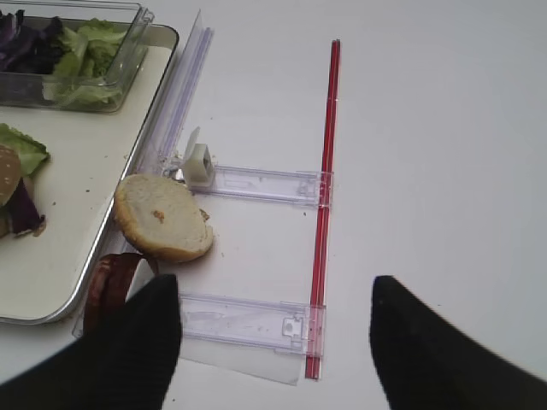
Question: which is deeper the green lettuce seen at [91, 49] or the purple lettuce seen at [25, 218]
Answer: The green lettuce.

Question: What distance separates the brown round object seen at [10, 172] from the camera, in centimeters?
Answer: 35.2cm.

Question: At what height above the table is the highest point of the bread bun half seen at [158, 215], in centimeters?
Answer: 5.5cm.

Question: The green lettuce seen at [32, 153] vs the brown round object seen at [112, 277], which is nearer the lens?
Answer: The brown round object.

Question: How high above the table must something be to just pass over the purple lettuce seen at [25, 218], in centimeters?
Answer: 2.9cm.

